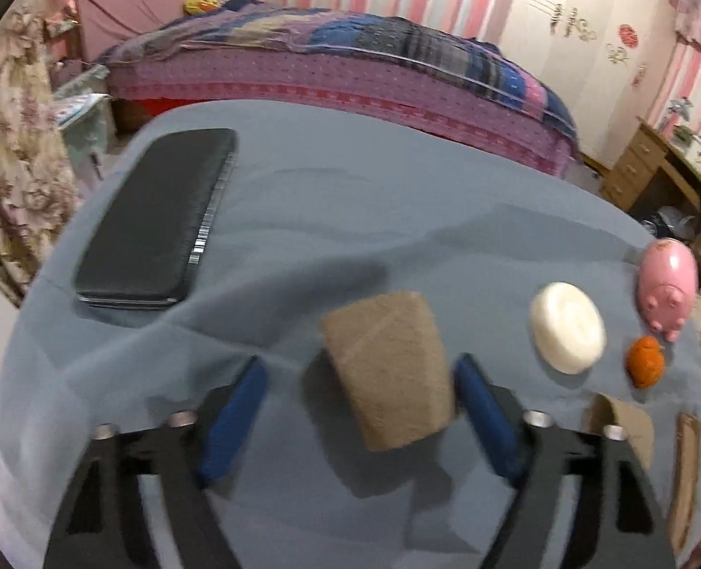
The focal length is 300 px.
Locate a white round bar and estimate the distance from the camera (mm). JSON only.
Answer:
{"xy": [568, 333], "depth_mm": 138}

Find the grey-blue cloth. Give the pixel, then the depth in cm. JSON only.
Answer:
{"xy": [359, 208], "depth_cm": 18.0}

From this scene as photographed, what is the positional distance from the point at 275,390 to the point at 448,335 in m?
0.088

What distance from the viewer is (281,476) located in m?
0.098

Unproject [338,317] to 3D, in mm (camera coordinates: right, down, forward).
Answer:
(-4, 11, 103)

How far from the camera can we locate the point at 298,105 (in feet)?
0.853

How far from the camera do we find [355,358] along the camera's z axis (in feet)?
0.319

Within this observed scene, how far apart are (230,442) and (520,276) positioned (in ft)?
0.616

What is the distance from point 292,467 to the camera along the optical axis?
0.100 metres

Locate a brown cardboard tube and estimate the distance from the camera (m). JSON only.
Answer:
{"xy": [391, 367], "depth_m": 0.094}

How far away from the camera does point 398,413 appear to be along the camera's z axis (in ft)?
0.292

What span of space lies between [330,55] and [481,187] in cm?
89.0

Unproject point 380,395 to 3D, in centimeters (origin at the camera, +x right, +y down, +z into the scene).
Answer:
(1.0, 3.6, 9.2)

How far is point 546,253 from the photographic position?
0.191 metres

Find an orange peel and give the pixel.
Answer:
(645, 361)

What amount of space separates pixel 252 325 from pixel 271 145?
0.154m

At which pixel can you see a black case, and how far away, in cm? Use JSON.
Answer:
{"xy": [157, 218], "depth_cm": 14.3}

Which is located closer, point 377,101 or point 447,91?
point 447,91

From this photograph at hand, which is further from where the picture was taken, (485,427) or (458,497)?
(458,497)

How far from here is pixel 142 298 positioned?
0.119m

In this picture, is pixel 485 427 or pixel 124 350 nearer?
pixel 485 427

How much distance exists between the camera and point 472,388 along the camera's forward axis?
0.090m

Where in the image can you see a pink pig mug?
[668, 280]
